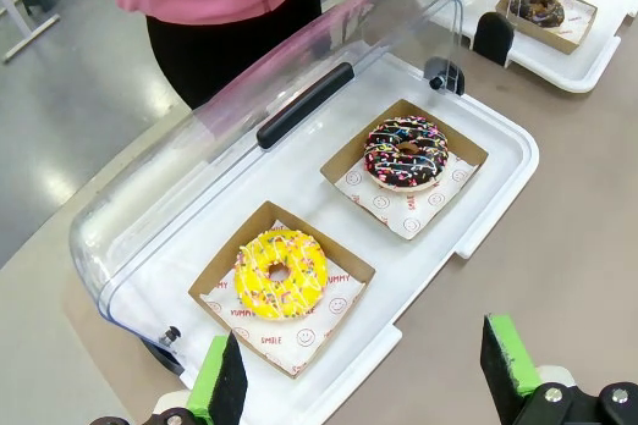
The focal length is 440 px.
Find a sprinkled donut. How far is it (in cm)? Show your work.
Location: (405, 155)
Opposite edges: (364, 153), (447, 153)
Apparent size = 447 − 364 = 83 px
Physical size ≈ 9.1 cm
Distance = focal length × physical size / apparent size = 440 × 9.1 / 83 = 48.2 cm
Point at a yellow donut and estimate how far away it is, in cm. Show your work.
Location: (274, 299)
Opposite edges: (235, 275), (326, 275)
Apparent size = 326 − 235 = 91 px
Physical size ≈ 9.1 cm
Distance = focal length × physical size / apparent size = 440 × 9.1 / 91 = 44.0 cm
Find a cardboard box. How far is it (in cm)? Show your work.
Location: (269, 214)
Opposite edges: (225, 244), (336, 326)
Apparent size = √((336 − 225)² + (326 − 244)²) = 138 px
Physical size ≈ 14.1 cm
Distance = focal length × physical size / apparent size = 440 × 14.1 / 138 = 45.0 cm
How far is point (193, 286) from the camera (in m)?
0.426
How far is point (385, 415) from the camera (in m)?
0.382
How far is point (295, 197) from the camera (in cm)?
49.8
